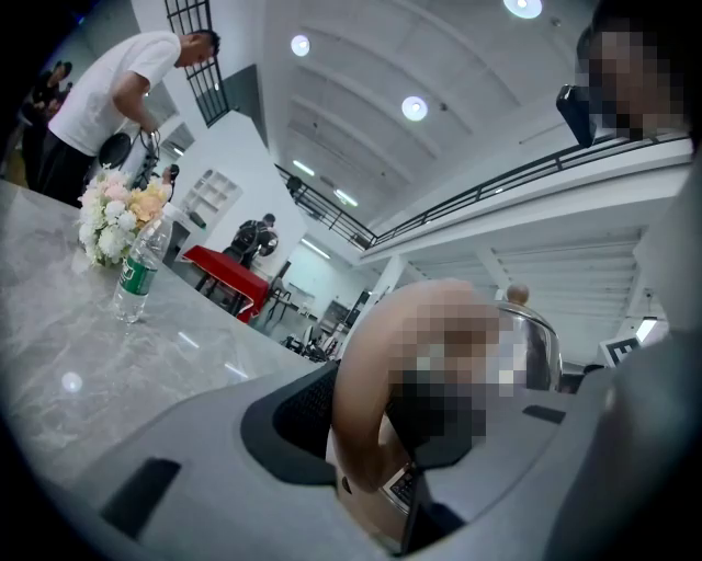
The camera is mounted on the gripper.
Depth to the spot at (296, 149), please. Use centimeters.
It's roughly 627.6 centimeters from the lens.
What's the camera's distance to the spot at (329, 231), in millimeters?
I'd say 5329 millimeters.
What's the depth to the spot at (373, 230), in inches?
It's 317.6 inches away.
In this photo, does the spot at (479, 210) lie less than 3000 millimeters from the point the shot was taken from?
yes
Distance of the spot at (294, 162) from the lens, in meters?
I'd say 7.411 meters.
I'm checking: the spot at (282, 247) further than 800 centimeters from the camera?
no
